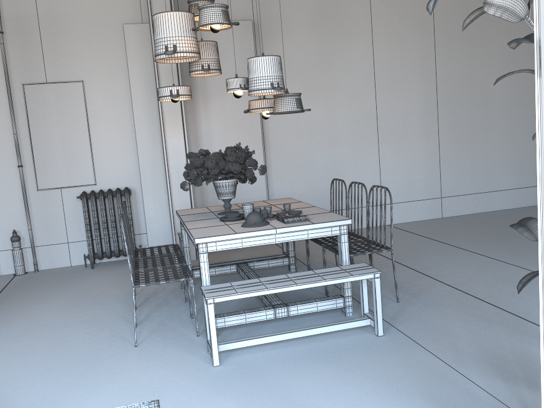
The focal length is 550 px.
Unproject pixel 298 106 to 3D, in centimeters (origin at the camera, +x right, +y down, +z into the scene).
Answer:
(24, -86, 485)

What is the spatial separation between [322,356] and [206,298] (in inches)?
34.3

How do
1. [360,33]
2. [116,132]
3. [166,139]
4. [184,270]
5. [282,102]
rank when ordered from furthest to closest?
[360,33]
[116,132]
[166,139]
[282,102]
[184,270]

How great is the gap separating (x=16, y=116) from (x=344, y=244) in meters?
4.73

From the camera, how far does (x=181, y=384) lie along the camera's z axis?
346 cm

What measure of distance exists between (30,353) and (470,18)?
385 centimetres

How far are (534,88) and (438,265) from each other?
4483 millimetres

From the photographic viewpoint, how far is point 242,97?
7367 millimetres

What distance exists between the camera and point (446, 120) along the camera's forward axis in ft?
27.3

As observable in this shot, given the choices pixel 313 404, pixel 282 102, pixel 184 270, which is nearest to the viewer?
pixel 313 404

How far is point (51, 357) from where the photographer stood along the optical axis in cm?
410

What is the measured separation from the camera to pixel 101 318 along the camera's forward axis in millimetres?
4933

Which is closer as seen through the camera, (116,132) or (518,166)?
(116,132)

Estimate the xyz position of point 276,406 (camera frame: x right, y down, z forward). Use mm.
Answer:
(24, 1128, 3070)

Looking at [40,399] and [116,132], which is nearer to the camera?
[40,399]

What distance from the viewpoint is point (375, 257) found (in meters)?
6.33

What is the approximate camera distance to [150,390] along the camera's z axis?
3400 mm

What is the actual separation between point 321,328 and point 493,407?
138 centimetres

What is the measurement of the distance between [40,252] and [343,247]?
4.50 meters

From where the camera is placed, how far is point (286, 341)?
13.1 feet

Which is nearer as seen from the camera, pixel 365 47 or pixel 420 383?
pixel 420 383

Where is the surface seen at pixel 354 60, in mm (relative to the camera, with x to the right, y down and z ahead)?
(1174, -2049, 7873)

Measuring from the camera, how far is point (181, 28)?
480 centimetres
